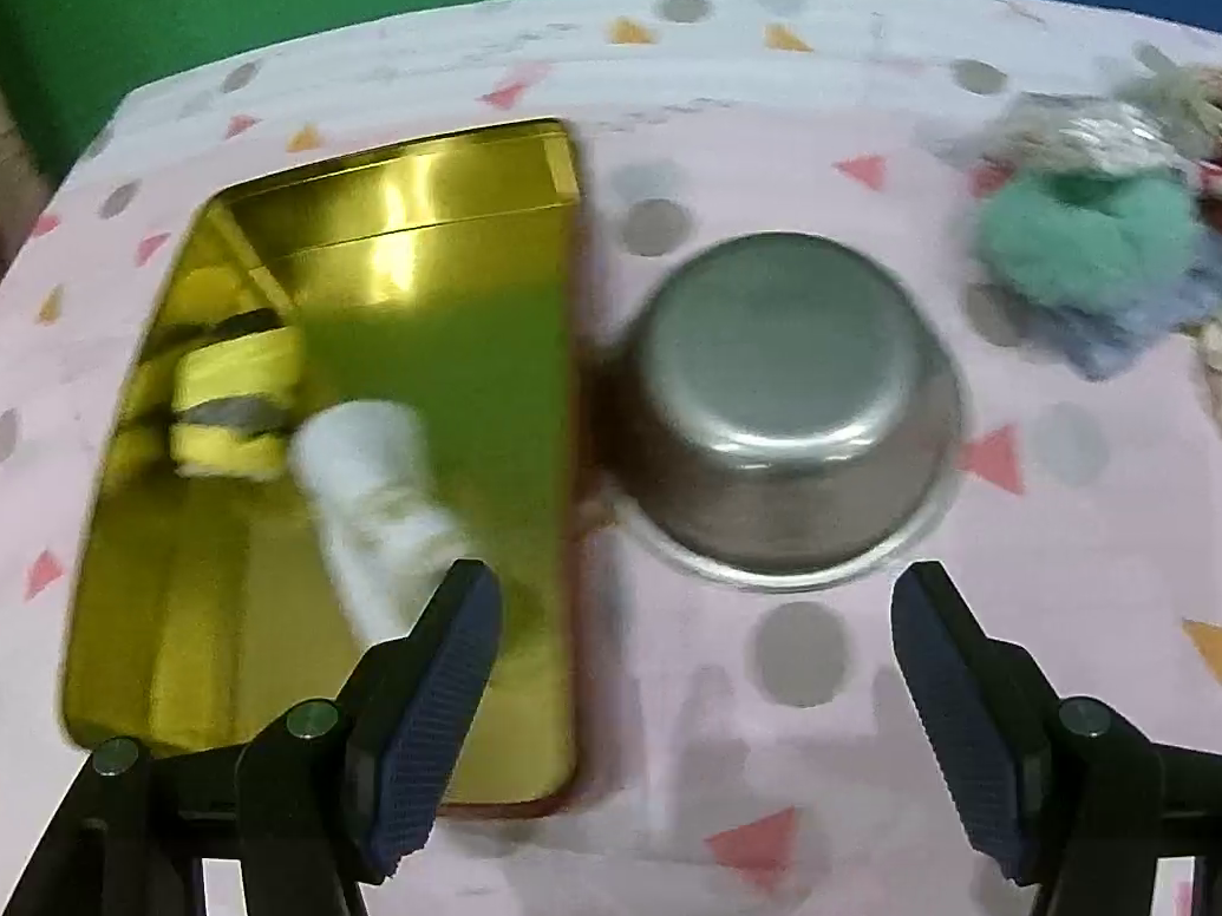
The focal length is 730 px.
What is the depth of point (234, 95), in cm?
39.4
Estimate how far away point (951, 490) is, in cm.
22.6
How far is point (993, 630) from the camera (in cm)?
20.0
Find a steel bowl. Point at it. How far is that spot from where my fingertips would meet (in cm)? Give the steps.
Where the fingertips would meet: pixel (695, 576), depth ≈ 13.1 cm
Steel bowl: pixel (782, 411), depth ≈ 20.0 cm
Forward = object depth − fingertip depth = 20.0 − 13.1 = 6.9 cm
Right of the fingertips ≈ 2.4 cm
Down from the fingertips ≈ -2.8 cm
Distance = √(forward² + right² + down²) = √(6.9² + 2.4² + (-2.8)²) = 7.8 cm
